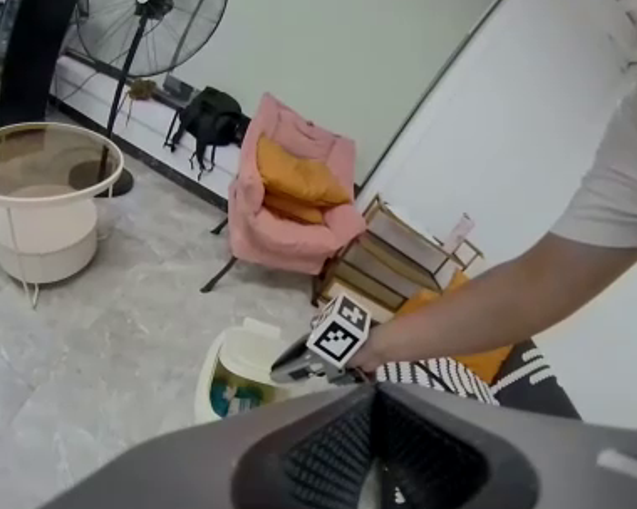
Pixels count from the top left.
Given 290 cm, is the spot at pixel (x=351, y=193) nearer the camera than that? yes
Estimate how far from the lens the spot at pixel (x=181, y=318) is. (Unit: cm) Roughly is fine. 101
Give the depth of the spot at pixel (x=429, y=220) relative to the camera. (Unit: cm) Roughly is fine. 151
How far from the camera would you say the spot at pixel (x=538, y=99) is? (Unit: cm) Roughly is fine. 108
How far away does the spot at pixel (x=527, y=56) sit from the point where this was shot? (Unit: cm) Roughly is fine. 101
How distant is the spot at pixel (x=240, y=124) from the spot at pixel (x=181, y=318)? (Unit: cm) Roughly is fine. 132
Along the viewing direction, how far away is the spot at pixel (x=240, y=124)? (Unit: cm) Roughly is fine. 165
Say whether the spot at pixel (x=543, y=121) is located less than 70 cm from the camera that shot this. no
